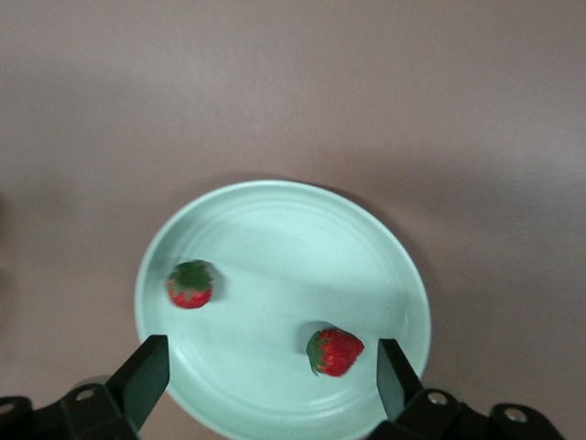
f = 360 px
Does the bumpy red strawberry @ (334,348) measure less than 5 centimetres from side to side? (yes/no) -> yes
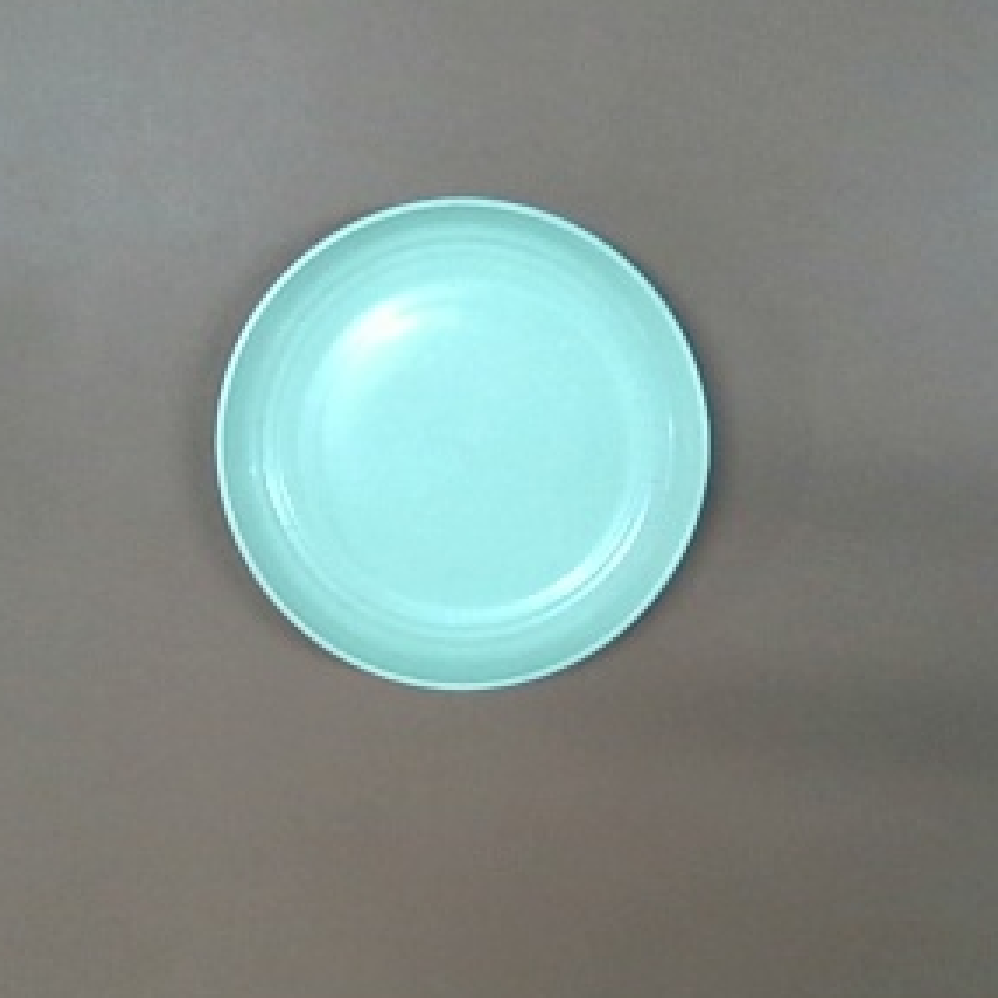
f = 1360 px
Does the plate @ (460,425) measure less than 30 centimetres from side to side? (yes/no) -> yes
